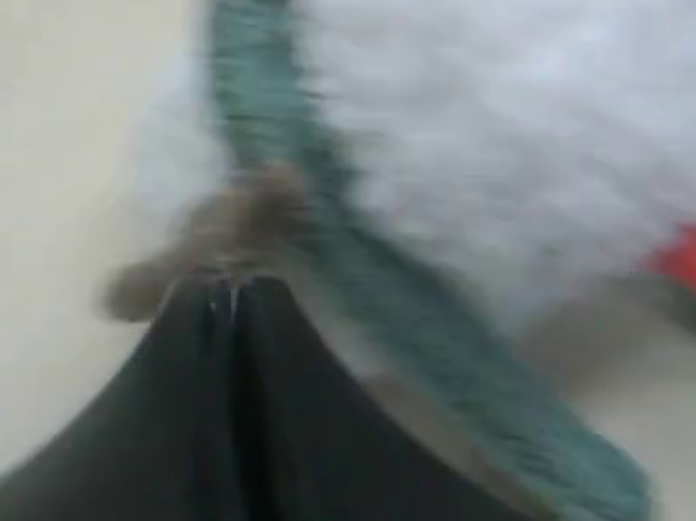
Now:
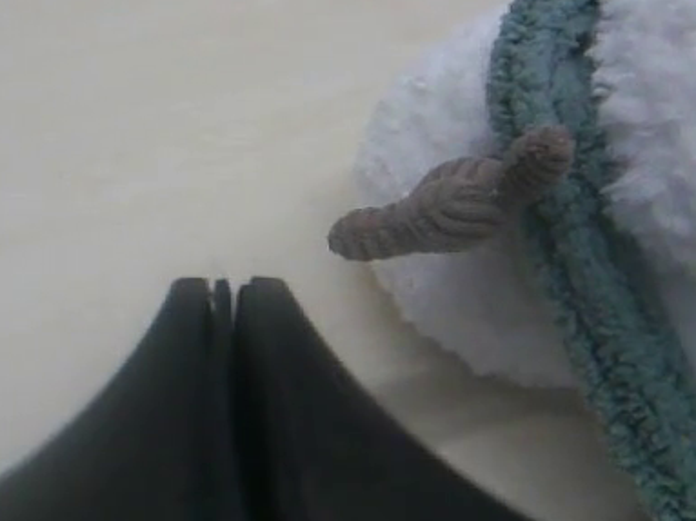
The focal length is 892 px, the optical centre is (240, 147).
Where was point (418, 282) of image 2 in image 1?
hidden
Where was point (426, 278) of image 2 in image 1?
hidden
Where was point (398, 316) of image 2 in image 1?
hidden
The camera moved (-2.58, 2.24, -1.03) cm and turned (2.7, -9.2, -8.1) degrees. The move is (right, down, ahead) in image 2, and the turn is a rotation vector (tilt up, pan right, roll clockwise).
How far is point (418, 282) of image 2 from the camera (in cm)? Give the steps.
Match in image 1: hidden, so can't triangulate
Estimated depth ~ 30.0 cm
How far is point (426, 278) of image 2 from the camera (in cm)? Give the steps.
Match in image 1: hidden, so can't triangulate
Estimated depth ~ 29.5 cm
